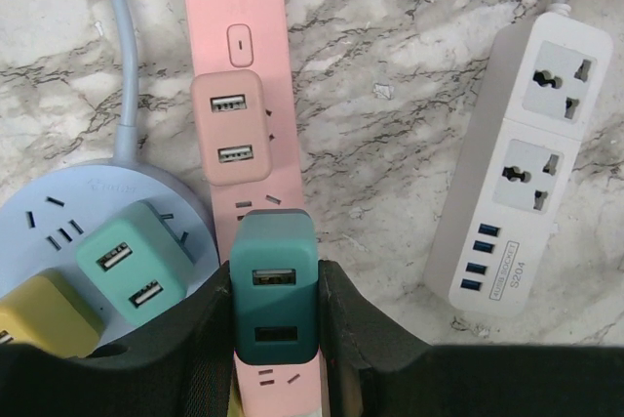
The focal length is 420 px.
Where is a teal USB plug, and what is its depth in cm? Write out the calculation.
Location: (274, 255)
Edges: (232, 287), (316, 287)
Size in the image = 316 - 232 = 84 px
Real size ≈ 2.4 cm
Depth = focal length * real size / size in the image = 420 * 2.4 / 84 = 12.0 cm
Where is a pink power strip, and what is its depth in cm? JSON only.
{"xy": [237, 23], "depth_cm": 18.7}
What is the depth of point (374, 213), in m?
0.244
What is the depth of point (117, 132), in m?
0.198
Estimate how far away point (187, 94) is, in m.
0.216
